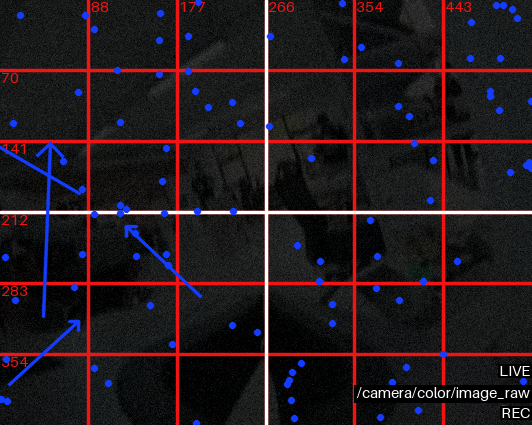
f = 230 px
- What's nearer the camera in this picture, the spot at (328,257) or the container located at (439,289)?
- the container located at (439,289)
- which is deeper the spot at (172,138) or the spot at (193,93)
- the spot at (172,138)
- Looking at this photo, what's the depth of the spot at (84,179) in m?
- approx. 3.56 m
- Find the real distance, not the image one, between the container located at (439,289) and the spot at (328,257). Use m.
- approx. 1.03 m
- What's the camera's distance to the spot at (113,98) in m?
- approx. 2.31 m
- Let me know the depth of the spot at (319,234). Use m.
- approx. 1.45 m
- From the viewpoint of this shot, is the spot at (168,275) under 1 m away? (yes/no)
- no
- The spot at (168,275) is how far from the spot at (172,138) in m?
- approx. 2.40 m
